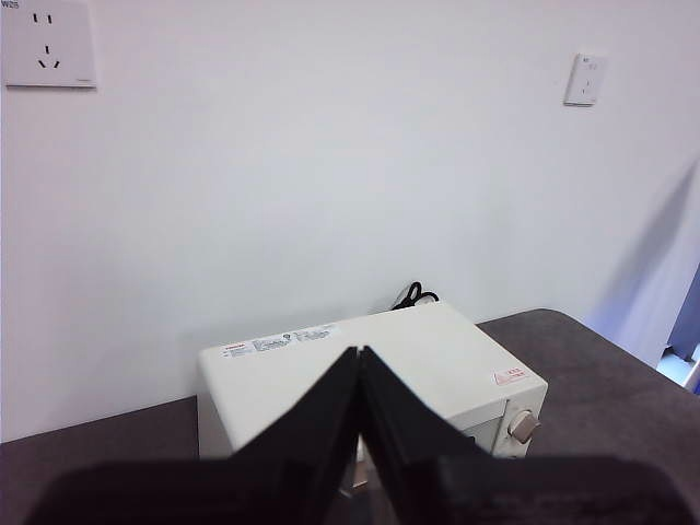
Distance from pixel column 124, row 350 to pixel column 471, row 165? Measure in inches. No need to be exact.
~25in.
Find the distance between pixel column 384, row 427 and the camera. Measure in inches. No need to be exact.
~3in.
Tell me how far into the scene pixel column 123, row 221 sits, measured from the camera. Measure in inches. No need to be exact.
~25in.
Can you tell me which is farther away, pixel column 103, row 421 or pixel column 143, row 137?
Pixel column 103, row 421.
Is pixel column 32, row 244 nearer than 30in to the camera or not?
Yes.
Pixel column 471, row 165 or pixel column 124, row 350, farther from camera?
Pixel column 471, row 165.
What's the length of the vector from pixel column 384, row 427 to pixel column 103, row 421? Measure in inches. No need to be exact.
~31in.
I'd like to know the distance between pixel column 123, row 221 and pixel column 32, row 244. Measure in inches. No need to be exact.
~4in.
